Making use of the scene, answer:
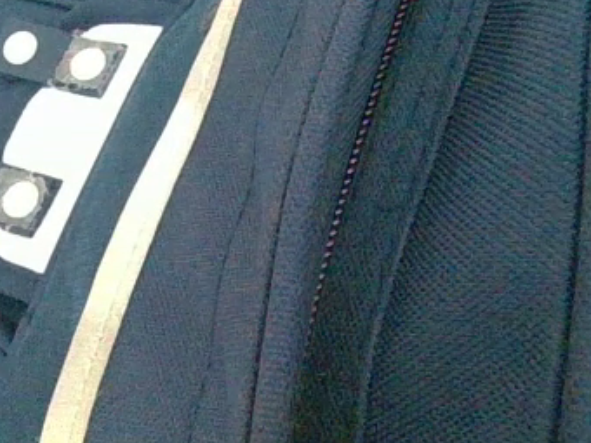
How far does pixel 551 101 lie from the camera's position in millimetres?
96

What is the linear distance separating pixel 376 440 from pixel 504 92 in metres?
0.05

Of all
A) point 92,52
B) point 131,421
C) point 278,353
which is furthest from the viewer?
point 92,52

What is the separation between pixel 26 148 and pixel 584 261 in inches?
9.15

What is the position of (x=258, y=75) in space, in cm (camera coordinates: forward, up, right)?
(11.7, 2.5, -0.6)

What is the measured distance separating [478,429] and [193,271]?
0.171 ft

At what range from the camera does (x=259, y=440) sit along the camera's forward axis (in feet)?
0.25

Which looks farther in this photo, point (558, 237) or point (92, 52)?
point (92, 52)

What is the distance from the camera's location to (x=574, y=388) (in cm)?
8.5

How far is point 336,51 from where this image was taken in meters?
0.09

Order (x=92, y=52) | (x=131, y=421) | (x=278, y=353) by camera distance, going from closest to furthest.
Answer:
1. (x=278, y=353)
2. (x=131, y=421)
3. (x=92, y=52)

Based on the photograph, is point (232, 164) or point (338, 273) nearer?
point (338, 273)

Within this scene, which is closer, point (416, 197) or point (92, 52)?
point (416, 197)

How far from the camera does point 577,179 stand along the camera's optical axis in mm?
92

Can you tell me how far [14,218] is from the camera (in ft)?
0.83

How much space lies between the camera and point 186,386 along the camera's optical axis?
0.11 metres

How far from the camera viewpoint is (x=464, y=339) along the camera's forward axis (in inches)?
3.63

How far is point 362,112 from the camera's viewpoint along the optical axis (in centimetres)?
9.2

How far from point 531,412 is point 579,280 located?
0.70 inches

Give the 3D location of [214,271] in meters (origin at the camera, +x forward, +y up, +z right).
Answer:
(0.111, -0.008, -0.013)

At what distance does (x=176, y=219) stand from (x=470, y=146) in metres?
0.05

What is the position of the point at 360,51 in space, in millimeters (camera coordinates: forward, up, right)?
(93, 23, 9)

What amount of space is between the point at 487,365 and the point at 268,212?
35mm
